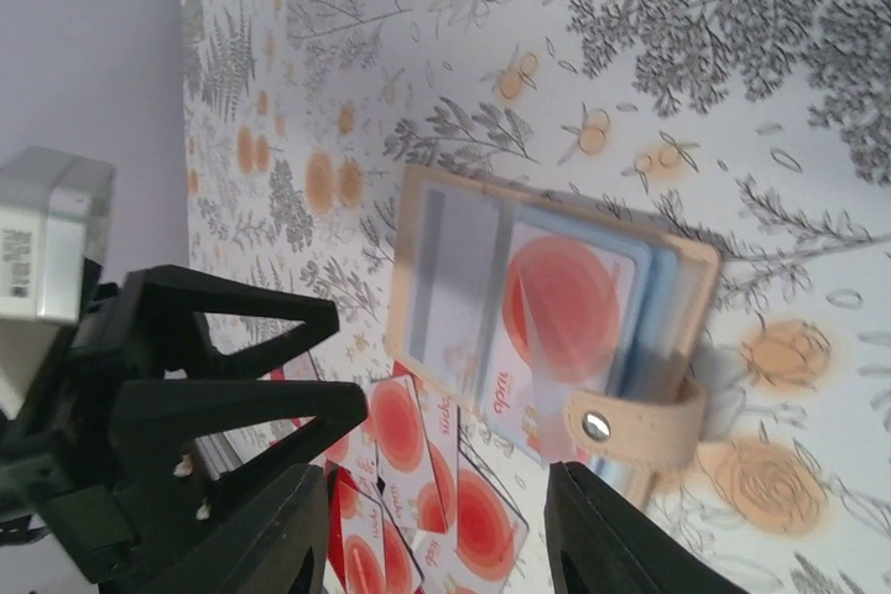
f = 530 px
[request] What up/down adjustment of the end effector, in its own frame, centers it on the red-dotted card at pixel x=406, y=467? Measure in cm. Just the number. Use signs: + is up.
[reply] -14.2
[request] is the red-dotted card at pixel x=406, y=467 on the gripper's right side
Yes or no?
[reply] no
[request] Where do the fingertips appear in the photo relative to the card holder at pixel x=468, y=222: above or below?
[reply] below
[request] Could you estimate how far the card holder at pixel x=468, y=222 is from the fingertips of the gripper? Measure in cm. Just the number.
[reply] 15.1
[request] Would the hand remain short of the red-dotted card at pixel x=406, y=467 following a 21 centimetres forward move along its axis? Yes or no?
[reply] no
